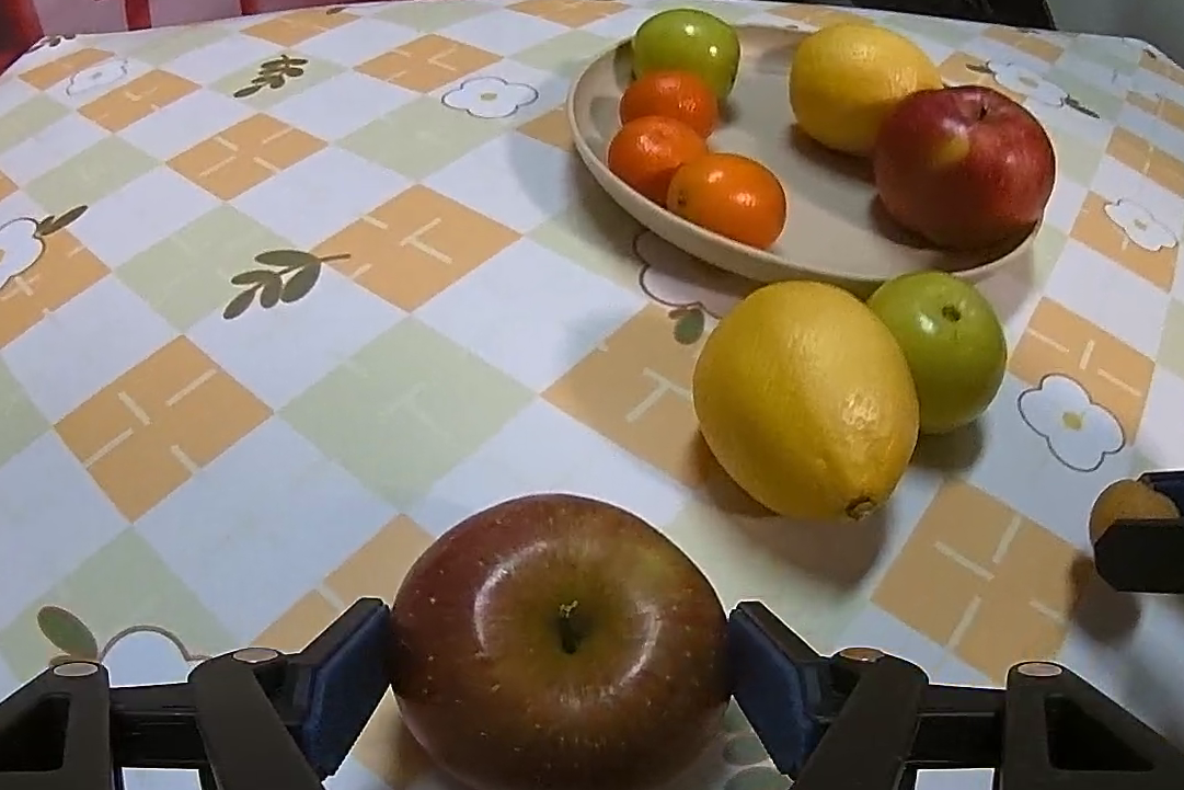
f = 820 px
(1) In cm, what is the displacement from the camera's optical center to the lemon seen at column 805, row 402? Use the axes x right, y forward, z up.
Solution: (5.8, 18.3, 0.5)
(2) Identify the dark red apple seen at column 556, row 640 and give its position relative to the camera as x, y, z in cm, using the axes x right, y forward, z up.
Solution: (0.0, 13.3, -3.6)
